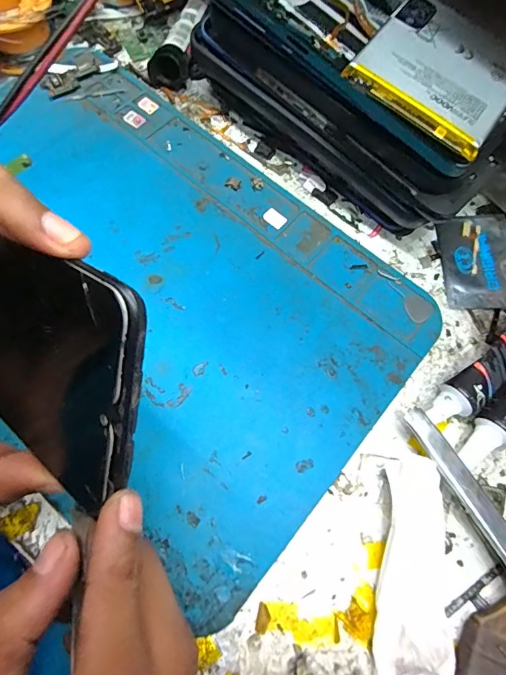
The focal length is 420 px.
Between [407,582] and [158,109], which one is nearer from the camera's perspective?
[407,582]

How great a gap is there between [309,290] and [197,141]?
0.12 metres

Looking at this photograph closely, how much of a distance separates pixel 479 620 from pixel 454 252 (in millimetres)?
176

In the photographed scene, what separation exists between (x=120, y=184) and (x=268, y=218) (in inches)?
3.48

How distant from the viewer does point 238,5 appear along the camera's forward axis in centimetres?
19.7

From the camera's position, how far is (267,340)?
21.2 cm

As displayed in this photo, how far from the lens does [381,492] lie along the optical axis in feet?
0.64

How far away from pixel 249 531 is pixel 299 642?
4.5 cm

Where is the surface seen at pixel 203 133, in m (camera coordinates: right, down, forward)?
(-0.031, -0.127, 0.256)

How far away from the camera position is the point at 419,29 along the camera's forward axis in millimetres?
182

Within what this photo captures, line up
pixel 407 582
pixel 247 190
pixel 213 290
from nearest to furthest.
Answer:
pixel 407 582 → pixel 213 290 → pixel 247 190

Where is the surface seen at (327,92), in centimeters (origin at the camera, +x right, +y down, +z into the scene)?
(3.5, -11.7, 19.8)

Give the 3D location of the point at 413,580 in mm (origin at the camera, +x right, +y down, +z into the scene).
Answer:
(67, 102, 181)

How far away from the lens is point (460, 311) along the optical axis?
231 millimetres

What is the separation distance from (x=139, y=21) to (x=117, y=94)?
0.238 ft

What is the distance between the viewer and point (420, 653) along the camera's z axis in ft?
0.55

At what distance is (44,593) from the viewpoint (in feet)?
0.38

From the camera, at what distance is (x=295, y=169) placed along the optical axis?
0.830 feet

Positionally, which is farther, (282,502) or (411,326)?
(411,326)

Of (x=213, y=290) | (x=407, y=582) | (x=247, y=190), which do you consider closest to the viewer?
(x=407, y=582)

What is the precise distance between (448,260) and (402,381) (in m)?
0.08

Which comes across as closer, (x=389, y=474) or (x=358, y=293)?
(x=389, y=474)

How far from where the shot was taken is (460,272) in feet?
0.78
